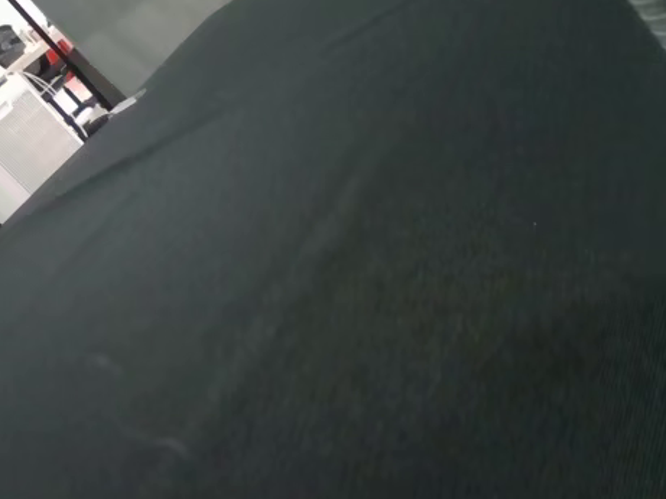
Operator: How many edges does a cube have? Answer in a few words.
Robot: Twelve edges
Operator: What's nearer the camera in this picture, the spot at pixel [646, 416] or the cloth at [293, 361]?
Robot: the spot at pixel [646, 416]
Operator: distance from camera to the spot at pixel [437, 155]? Report lengths in cm. Round it. Spell it out.
Robot: twenty-six centimetres
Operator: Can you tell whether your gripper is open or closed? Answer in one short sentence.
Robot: I can't tell, because no gripper fingers are clearly visible.
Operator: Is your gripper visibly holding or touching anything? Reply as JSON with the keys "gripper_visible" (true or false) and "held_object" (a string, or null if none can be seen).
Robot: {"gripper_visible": false, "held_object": null}
Operator: Measure the cloth at [293, 361] to the spot at pixel [646, 416], straight line. Report lengths in cm. Round it. Spell it out.
Robot: ten centimetres
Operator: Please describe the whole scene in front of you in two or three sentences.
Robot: A dark, fabric-like surface with faint creases and a few pale marks fills nearly all of my view. In the top left corner, a cluttered background shows some white, red and black items, next to a plain grey-green area.
